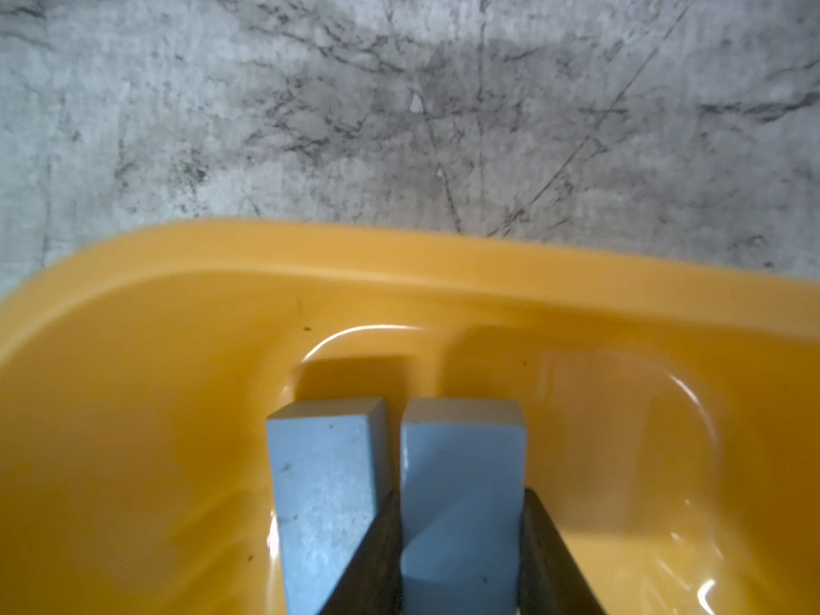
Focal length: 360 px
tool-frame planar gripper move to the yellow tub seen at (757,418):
Right: 8 centimeters, up: 2 centimeters
